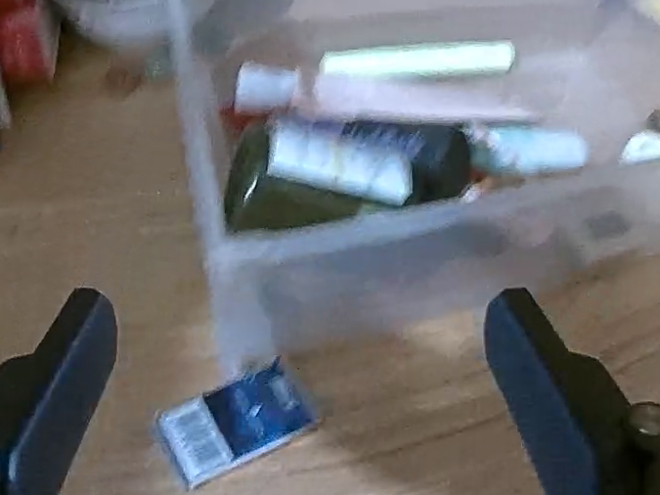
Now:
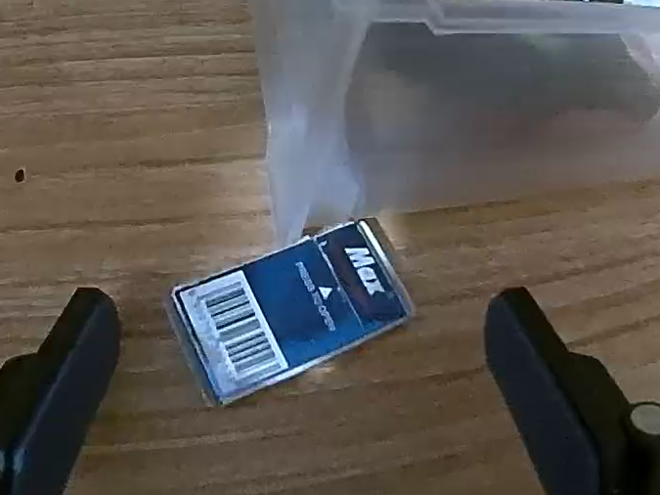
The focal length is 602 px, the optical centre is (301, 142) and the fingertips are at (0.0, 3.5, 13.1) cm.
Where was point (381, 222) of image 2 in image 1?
[296, 360]
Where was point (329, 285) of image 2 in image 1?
[258, 406]
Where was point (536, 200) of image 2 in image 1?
[423, 328]
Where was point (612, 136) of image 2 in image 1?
[485, 271]
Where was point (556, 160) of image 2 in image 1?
[438, 297]
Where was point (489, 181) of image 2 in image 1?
[374, 322]
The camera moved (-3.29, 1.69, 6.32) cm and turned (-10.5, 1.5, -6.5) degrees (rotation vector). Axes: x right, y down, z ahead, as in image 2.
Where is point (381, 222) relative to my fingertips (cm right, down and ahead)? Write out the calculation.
Same point in image 1: (296, 360)
Lens distortion: small
With the camera's turn undone = (296, 360) rotated by (10.5, -1.5, 6.5) degrees = (263, 239)
Shift in x = 263 - 381 = -118 px
Pixels from centre = 263 - 301 = -38 px
Depth = (focal length · move right - pixels from centre · move ahead) / shift = (602 · (-3.29) - (-38) · 6.32) / (-118) = (-1980.58 - (-240.16)) / (-118) = -1740.42 / (-118) = 14.7 cm
Right of the camera = (x - centre x) · depth / focal length = (381 - 301) · 14.7 / 602 = 2.0 cm
Down from the camera = (y - centre y) · depth / focal length = (222 - 142) · 14.7 / 602 = 2.0 cm
Offset = (right, down, depth) - fingertips = (2.0, 2.0, 14.7) - (0.0, 3.5, 13.1) = (2.0, -1.5, 1.6) cm
Between the fingers? no
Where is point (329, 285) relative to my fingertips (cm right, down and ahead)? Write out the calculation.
Same point in image 1: (258, 406)
Lens distortion: large, but it mostly cancels out here
With the camera's turn undone = (258, 406) rotated by (10.5, -1.5, 6.5) degrees = (223, 277)
Shift in x = 223 - 329 = -106 px
Pixels from centre = 223 - 301 = -78 px
Depth = (focal length · move right - pixels from centre · move ahead) / shift = (602 · (-3.29) - (-78) · 6.32) / (-106) = (-1980.58 - (-492.96)) / (-106) = -1487.62 / (-106) = 14.0 cm
Right of the camera = (x - centre x) · depth / focal length = (329 - 301) · 14.0 / 602 = 0.7 cm
Down from the camera = (y - centre y) · depth / focal length = (285 - 142) · 14.0 / 602 = 3.3 cm
Offset = (right, down, depth) - fingertips = (0.7, 3.3, 14.0) - (0.0, 3.5, 13.1) = (0.7, -0.2, 0.9) cm
Between the fingers? maybe
